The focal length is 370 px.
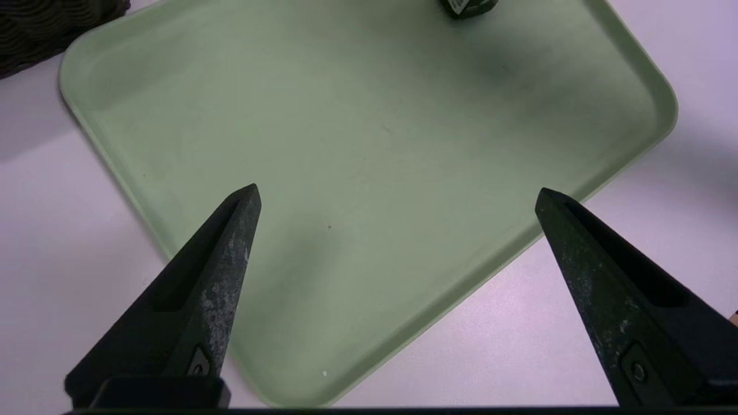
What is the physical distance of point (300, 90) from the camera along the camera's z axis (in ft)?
0.835

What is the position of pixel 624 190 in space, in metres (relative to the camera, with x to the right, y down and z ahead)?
(0.200, -0.015, 0.287)

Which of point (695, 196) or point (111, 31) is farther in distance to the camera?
point (695, 196)

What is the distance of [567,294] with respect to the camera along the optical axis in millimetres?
263

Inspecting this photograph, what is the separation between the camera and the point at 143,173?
22.7cm

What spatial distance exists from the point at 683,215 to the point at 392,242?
0.240 meters

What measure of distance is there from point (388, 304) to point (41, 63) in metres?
0.266

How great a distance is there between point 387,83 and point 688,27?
0.290 m

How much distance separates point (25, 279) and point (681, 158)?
0.469 m

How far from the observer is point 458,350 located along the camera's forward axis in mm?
243

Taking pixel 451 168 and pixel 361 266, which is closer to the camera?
pixel 361 266

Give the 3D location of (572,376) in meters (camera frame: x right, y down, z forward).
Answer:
(0.141, 0.115, 0.253)

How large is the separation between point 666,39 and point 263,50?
345 millimetres

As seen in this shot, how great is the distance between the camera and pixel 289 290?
23.0cm

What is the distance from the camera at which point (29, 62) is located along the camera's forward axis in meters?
0.224

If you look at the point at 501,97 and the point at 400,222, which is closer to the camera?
the point at 400,222

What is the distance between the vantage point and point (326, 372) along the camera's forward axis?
22.5 cm

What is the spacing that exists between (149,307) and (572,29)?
35.8 cm

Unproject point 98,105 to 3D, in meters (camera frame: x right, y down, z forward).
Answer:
(-0.168, -0.065, 0.229)

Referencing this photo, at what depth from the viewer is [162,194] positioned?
0.744 feet

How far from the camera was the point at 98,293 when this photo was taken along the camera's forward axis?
0.699ft
